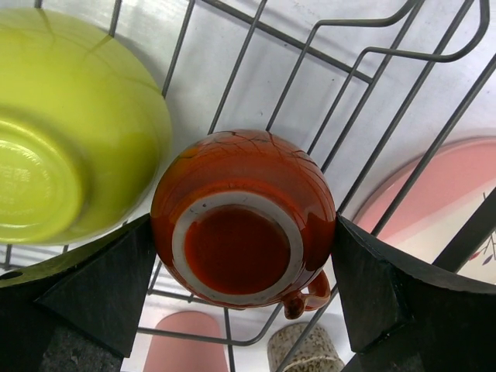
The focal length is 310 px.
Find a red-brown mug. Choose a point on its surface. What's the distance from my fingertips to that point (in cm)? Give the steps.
Where the fingertips would meet: at (243, 222), depth: about 14.9 cm
Red-brown mug: at (243, 212), depth: about 10.9 cm
Ahead = object depth - fingertip depth = 10.9 - 14.9 = -4.0 cm
Right of the fingertips: about 0.1 cm
Down from the fingertips: about -0.8 cm
Straight-line distance = sqrt(ahead^2 + right^2 + down^2) = sqrt((-4.0)^2 + 0.1^2 + (-0.8)^2) = 4.1 cm
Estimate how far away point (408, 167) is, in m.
0.23
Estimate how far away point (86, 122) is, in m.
0.11
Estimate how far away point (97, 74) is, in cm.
11.6
